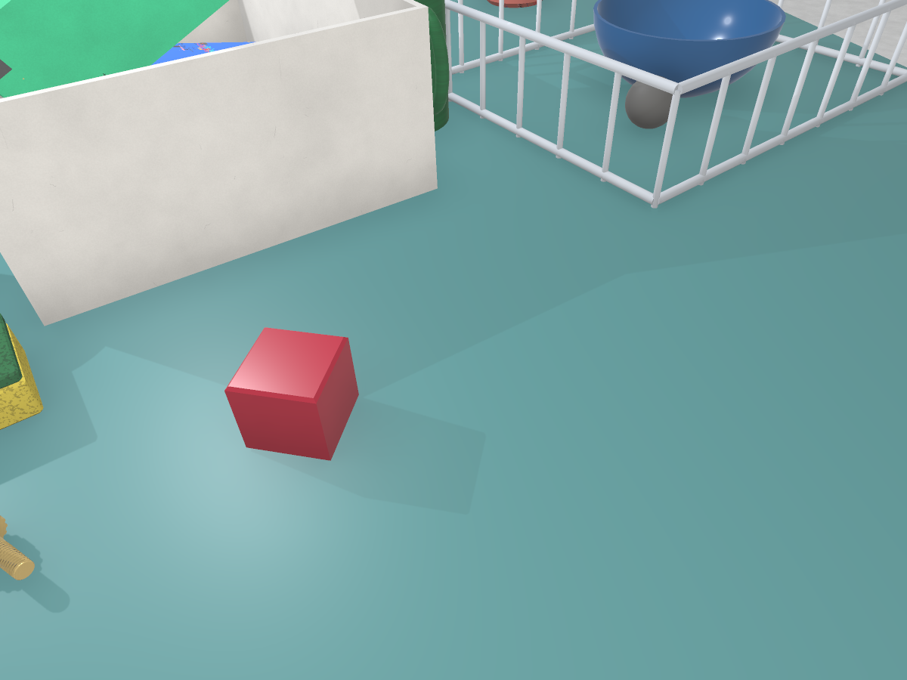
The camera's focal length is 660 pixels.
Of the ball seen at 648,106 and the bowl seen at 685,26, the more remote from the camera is the bowl.
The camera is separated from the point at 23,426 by 31.4 cm.
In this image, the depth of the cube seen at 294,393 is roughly 26.9 cm.
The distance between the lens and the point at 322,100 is 38.5 cm.
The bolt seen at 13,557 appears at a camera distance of 24.8 cm.
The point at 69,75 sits 37.0 cm from the camera.
